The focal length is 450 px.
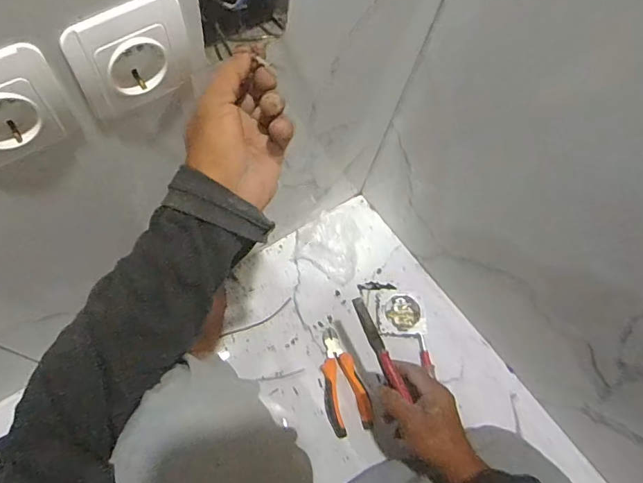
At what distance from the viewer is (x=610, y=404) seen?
601mm

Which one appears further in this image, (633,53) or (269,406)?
(269,406)

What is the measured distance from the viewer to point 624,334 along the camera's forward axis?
20.67 inches

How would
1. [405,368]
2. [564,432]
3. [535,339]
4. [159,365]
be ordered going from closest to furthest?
[159,365] → [405,368] → [535,339] → [564,432]

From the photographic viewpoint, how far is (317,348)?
0.709 metres

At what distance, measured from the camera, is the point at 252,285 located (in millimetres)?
740

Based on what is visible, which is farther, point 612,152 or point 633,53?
point 612,152

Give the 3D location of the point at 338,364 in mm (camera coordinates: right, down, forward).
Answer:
(23, 187, 689)

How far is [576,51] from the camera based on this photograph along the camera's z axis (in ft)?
1.365

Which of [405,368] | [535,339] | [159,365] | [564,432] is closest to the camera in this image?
[159,365]

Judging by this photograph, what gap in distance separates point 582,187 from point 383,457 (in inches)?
17.06

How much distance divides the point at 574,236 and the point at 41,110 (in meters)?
0.511

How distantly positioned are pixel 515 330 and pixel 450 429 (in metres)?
0.226

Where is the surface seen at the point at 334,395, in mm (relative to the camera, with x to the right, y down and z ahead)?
(17, 229, 670)

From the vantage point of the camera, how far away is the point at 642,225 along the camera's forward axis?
448 millimetres

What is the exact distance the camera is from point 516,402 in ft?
2.377

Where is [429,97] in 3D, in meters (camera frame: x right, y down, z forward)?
(0.128, -0.174, 0.565)

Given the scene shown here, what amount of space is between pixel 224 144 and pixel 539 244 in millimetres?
406

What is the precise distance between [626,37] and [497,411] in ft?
1.743

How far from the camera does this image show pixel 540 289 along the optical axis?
0.597m

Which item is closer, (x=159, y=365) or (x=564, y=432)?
(x=159, y=365)

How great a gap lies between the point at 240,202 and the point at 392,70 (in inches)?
12.04

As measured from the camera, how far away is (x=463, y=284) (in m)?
0.731
